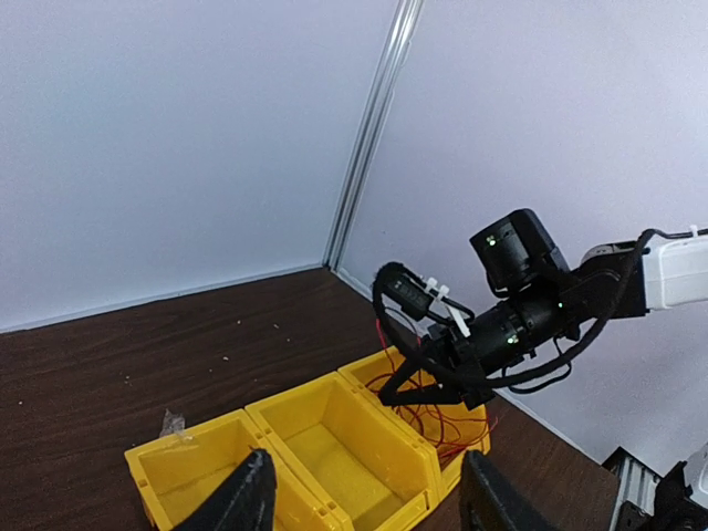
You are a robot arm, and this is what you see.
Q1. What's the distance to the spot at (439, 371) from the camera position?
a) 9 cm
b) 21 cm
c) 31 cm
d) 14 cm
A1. c

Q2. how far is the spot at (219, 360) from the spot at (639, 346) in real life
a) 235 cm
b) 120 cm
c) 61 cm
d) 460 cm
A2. c

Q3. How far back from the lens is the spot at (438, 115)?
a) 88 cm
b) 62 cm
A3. b

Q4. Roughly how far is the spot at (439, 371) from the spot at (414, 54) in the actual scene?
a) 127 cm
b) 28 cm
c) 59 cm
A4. c

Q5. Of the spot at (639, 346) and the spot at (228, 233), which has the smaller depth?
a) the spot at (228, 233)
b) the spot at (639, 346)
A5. b

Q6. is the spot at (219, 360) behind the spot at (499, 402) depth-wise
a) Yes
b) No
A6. b

